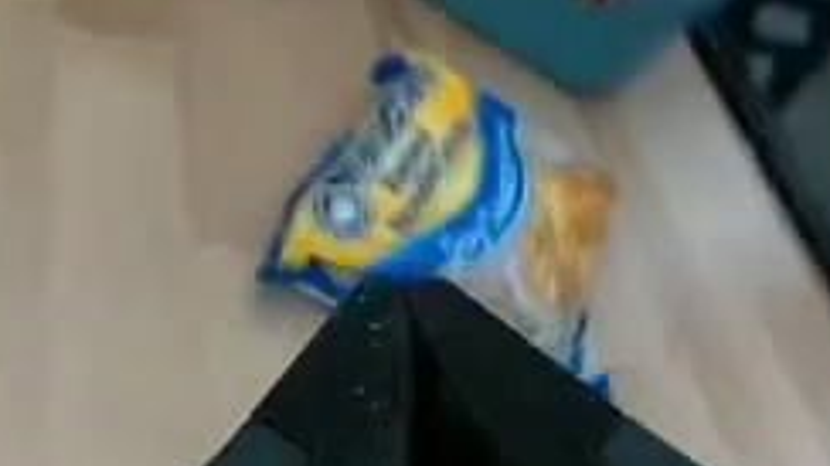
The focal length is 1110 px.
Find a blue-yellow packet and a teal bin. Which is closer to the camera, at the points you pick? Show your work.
Blue-yellow packet: at (454, 198), depth ≈ 39.1 cm
Teal bin: at (579, 42), depth ≈ 48.8 cm
Comparison: 39.1 < 48.8
Closer to the camera: blue-yellow packet
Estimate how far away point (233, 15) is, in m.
0.474
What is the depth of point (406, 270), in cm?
37.0
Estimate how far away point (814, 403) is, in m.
0.426
